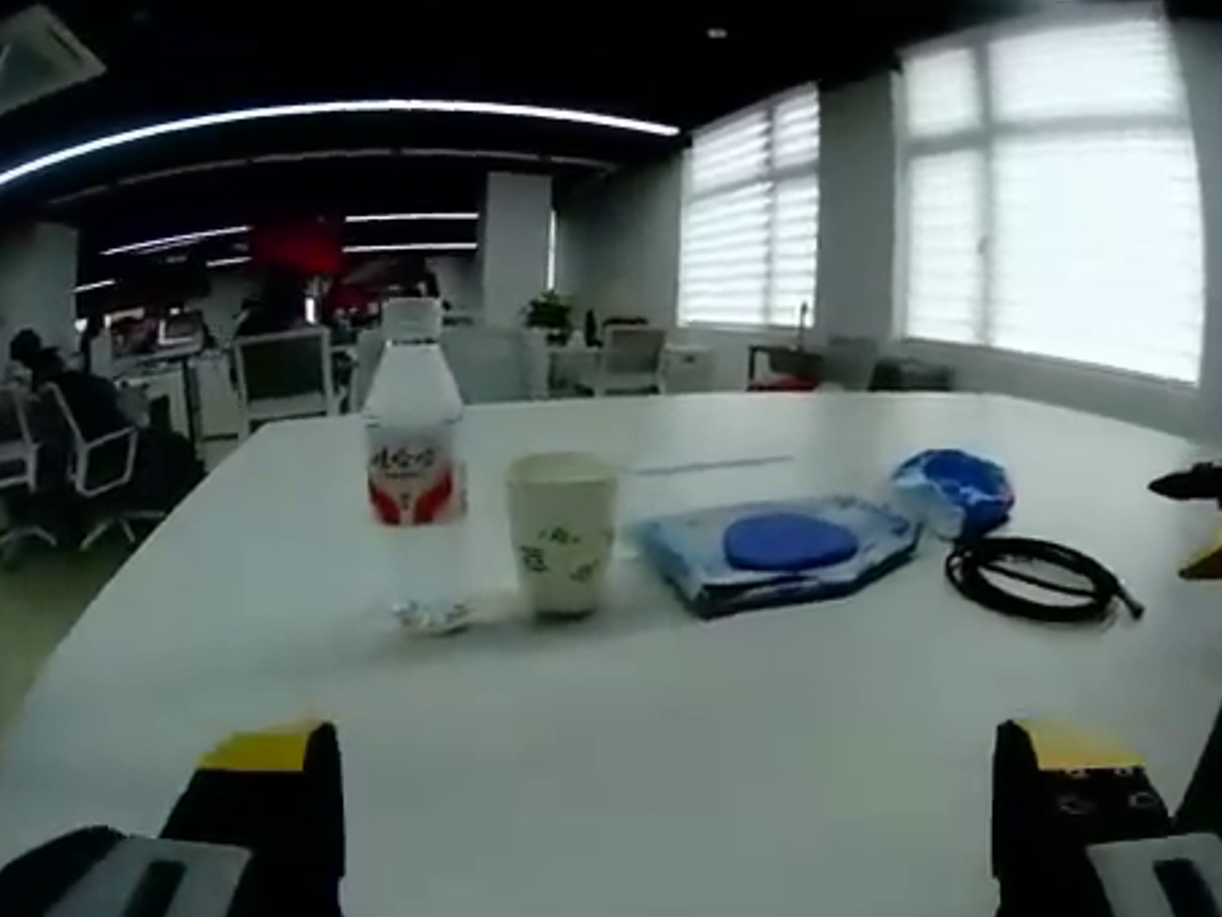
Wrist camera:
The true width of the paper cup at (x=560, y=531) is 5.5 centimeters.
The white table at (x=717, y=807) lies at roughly 18.5 centimeters from the camera.
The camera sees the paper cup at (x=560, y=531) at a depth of 29.5 centimeters.
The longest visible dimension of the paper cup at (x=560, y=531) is 9.7 centimeters.
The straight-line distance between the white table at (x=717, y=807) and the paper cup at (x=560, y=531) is 16.3 centimeters.
